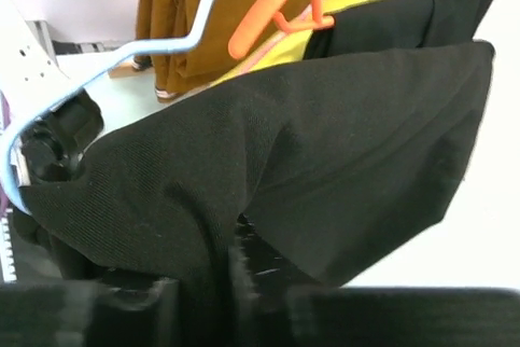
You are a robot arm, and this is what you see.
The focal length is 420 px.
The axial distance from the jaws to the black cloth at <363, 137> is 36 mm.
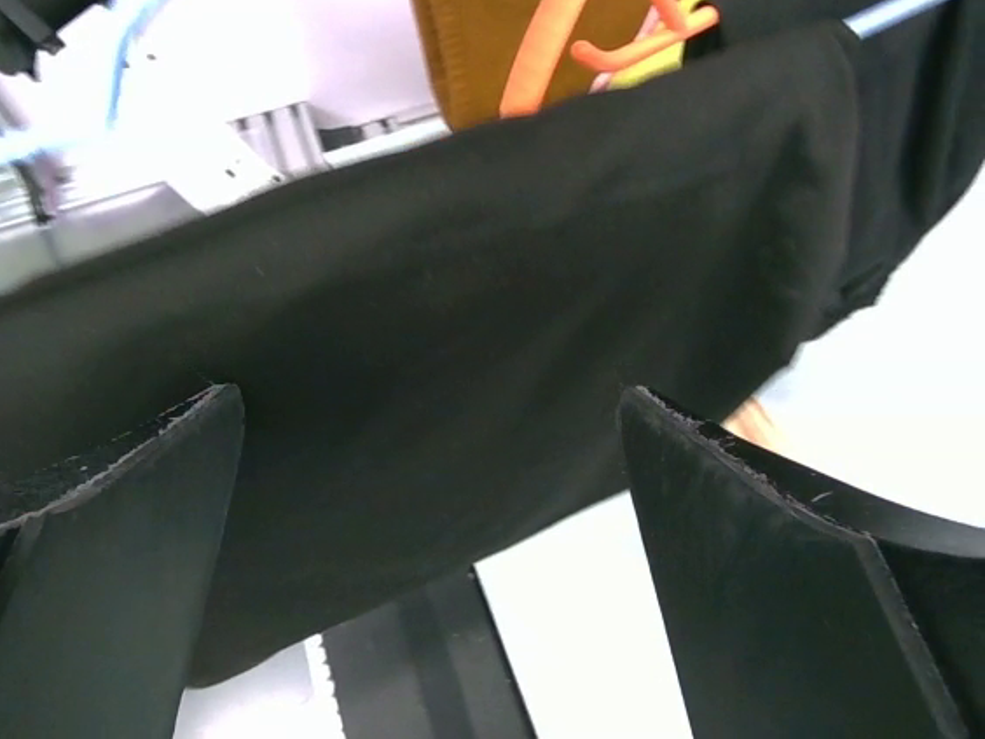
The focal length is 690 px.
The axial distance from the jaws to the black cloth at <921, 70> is 187 mm.
